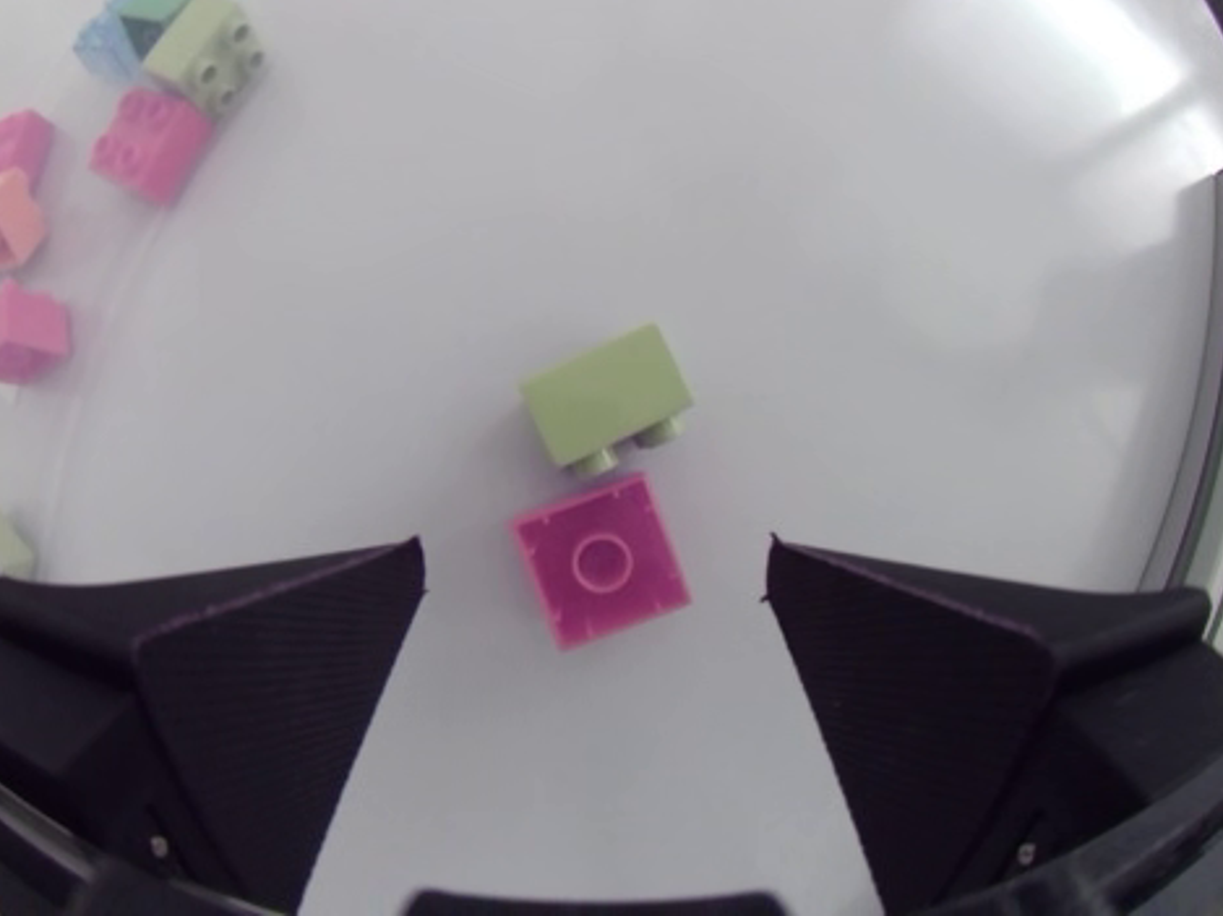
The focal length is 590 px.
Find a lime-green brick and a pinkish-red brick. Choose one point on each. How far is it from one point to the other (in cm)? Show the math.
Lime-green brick: at (606, 397), depth ≈ 11.9 cm
Pinkish-red brick: at (598, 562), depth ≈ 12.8 cm
Gap across the image ≈ 3.6 cm
Depth gap = 12.8 − 11.9 = 0.9 cm
Straight-line distance = √(gap across the image² + depth gap²) = √(3.6² + 0.9²) = 3.7 cm
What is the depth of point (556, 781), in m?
0.140
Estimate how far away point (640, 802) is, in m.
0.140
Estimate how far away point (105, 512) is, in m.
0.140
